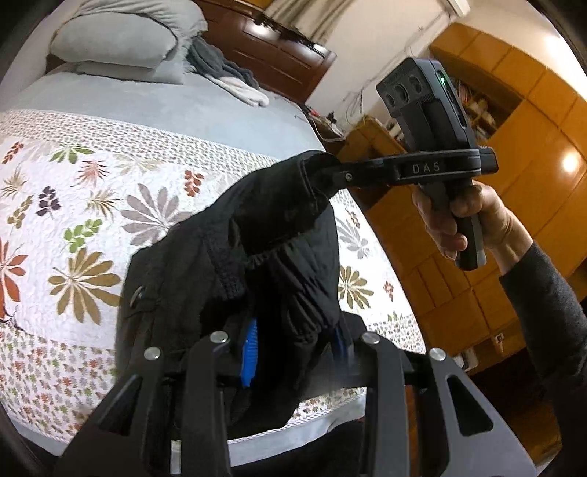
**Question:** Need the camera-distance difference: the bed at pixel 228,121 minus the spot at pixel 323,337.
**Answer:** About 72.4 centimetres further away.

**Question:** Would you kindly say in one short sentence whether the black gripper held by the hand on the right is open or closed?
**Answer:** It appears to be closed, pinching some dark fabric.

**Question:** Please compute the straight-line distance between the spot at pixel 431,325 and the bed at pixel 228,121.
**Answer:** Just about 180.1 centimetres.

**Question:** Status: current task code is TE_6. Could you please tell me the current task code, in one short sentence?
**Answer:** The current task code is TE_6.

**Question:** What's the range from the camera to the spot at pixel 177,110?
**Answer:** I'd estimate 67.4 centimetres.

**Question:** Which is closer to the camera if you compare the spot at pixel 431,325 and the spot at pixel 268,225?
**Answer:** It's the spot at pixel 268,225.

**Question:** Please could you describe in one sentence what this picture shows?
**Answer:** Black gripping tools are handling a dark piece of cloth above a bed with a leaf-patterned cover, with a person's hand on one tool and wooden furniture in the background.

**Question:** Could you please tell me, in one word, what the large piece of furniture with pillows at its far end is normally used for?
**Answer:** Sleeping

